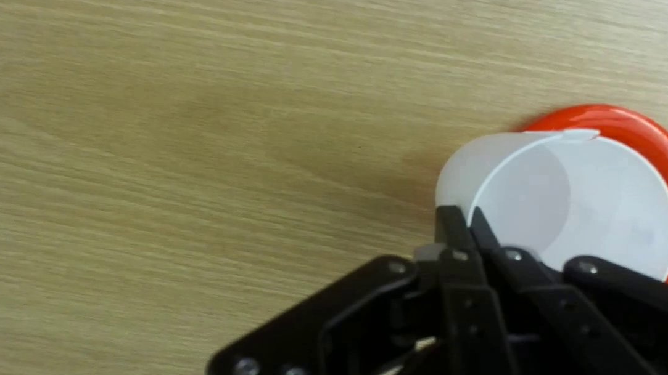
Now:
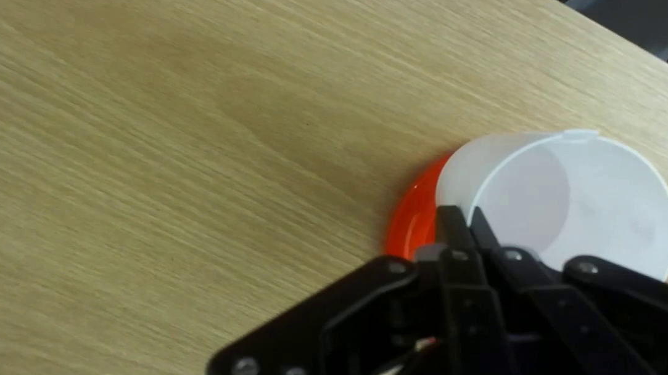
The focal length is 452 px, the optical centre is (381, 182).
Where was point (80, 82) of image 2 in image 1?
[131, 169]
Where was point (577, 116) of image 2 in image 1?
[640, 56]
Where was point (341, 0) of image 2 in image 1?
[359, 8]
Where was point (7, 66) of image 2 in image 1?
[59, 173]
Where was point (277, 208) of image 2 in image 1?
[353, 237]
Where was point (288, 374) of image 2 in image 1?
on the gripper
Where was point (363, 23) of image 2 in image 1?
[388, 26]
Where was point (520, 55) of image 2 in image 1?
[564, 9]
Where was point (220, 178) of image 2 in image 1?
[290, 223]
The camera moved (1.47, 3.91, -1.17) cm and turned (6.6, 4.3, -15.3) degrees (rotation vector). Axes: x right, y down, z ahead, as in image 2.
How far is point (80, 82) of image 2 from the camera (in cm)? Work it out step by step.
Match in image 1: (131, 169)
Lens distortion: small
Without the rotation = (131, 169) rotated by (-6.6, -4.3, 15.3) degrees = (93, 148)
Parallax in y = 148 - 82 = 66 px
Pixels from centre = 148 - 182 = -34 px
Depth = (focal length * move down - pixels from centre * move ahead) / parallax = (452 * 3.91 - (-34) * (-1.17)) / 66 = (1767.32 - 39.78) / 66 = 1727.54 / 66 = 26.2 cm
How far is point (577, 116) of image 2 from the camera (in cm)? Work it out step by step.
Match in image 1: (640, 56)
Lens distortion: small
Without the rotation = (640, 56) rotated by (-6.6, -4.3, 15.3) degrees = (609, 178)
Parallax in y = 178 - 116 = 62 px
Pixels from centre = 178 - 182 = -4 px
Depth = (focal length * move down - pixels from centre * move ahead) / parallax = (452 * 3.91 - (-4) * (-1.17)) / 62 = (1767.32 - 4.68) / 62 = 1762.64 / 62 = 28.4 cm
